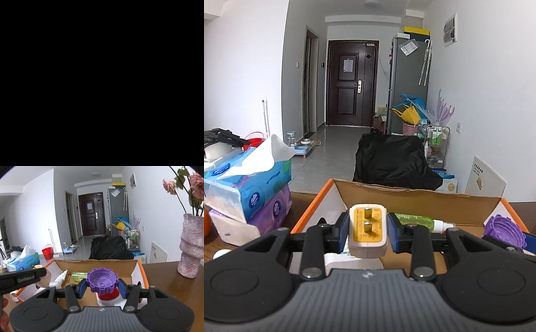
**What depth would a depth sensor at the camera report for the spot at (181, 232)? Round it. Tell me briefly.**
0.6 meters from the camera.

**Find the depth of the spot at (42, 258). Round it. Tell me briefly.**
Roughly 2.5 meters from the viewpoint.

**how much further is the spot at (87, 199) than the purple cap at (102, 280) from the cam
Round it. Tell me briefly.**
Around 3.6 meters, I think.

